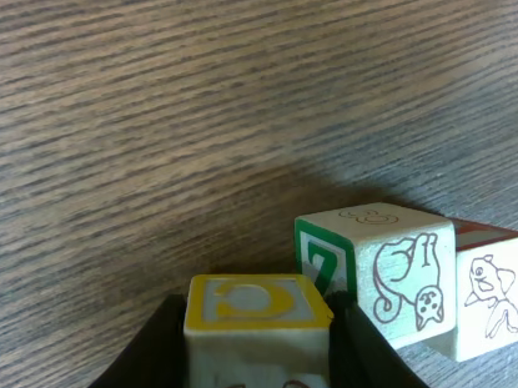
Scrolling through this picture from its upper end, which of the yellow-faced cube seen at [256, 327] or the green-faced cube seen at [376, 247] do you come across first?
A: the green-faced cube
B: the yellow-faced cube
A
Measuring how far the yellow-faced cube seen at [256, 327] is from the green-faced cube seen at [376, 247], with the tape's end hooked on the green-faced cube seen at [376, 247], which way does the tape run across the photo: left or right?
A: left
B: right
A
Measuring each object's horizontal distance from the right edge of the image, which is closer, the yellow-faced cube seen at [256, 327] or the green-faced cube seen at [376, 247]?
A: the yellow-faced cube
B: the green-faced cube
B
